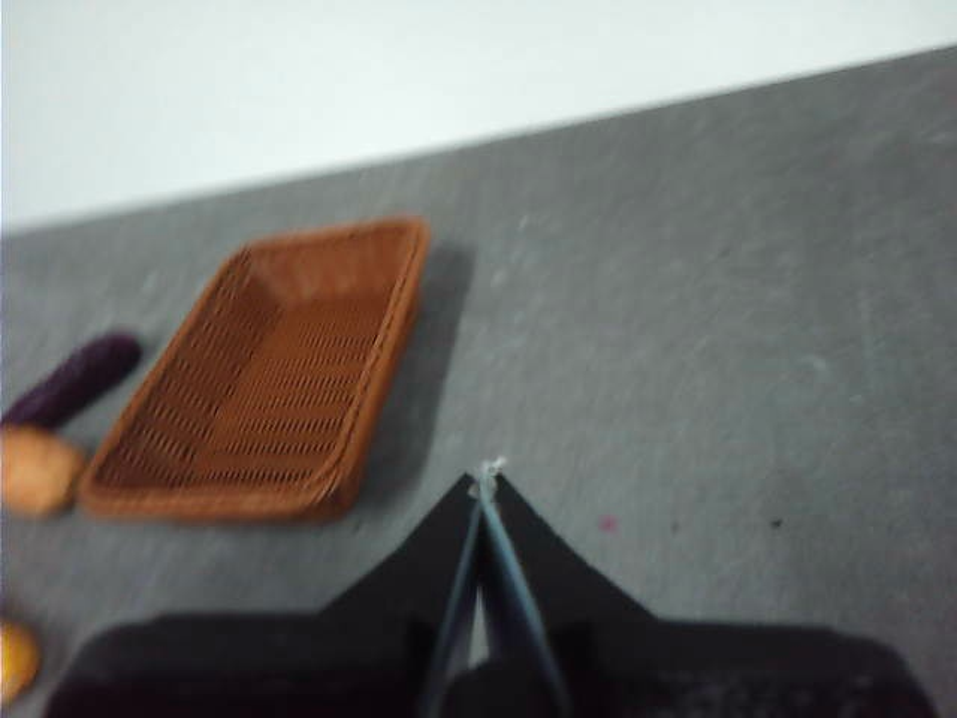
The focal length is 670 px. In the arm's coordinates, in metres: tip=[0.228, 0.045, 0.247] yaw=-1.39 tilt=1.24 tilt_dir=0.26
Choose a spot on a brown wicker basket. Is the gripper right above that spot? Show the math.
Brown wicker basket: at (250, 419)
Where the gripper would land: below the image
Gap right in the image ≈ -0.242 m
Gap up in the image ≈ 0.279 m
Image right, in the arm's axes = (cos(yaw), sin(yaw)) = (cos(-1.39), sin(-1.39)) = (0.180, -0.984)
Image up, in the arm's axes = (-sin(yaw), cos(yaw)) = (0.984, 0.180)
Move = gap right * image right + gap up * image up = -0.242 * (0.180, -0.984) + 0.279 * (0.984, 0.180) = (0.231, 0.288) m
Target = tip + move = (0.228, 0.045) + (0.231, 0.288) = (0.459, 0.333) m
Length of the move = sqrt(0.231^2 + 0.288^2) = 0.369 m
Lined up (within 0.02 m)? 0.369 >= 0.02, so no
